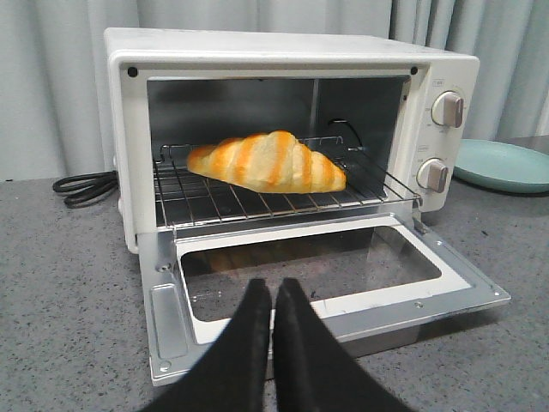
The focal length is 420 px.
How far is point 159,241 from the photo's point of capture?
389mm

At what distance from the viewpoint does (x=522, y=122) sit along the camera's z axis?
37.57 inches

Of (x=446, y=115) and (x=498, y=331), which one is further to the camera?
(x=446, y=115)

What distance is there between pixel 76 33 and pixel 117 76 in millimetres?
305

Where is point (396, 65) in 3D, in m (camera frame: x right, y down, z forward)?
(0.118, -0.119, 0.411)

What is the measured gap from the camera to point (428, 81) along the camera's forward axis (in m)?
0.421

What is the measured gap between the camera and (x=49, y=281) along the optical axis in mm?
401

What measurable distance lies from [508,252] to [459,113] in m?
0.169

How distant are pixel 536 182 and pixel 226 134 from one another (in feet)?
1.572

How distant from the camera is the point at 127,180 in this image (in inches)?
14.41

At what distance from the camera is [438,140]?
0.455m

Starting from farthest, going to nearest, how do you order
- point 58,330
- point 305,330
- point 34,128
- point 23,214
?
point 34,128 → point 23,214 → point 58,330 → point 305,330

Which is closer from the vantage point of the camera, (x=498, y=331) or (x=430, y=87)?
(x=498, y=331)

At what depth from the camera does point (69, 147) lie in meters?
0.626

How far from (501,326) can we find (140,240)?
32.5cm

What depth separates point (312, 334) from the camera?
0.271ft

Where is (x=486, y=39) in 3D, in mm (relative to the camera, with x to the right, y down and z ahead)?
(412, -290, 831)

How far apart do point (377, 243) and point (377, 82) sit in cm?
18.4

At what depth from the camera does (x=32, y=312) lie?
0.362m

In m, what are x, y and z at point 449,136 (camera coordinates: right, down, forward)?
(0.187, -0.057, 0.457)

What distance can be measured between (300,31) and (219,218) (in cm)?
36.9

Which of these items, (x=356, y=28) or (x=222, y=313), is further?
(x=356, y=28)

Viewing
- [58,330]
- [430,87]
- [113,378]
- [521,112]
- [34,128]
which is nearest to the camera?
[113,378]
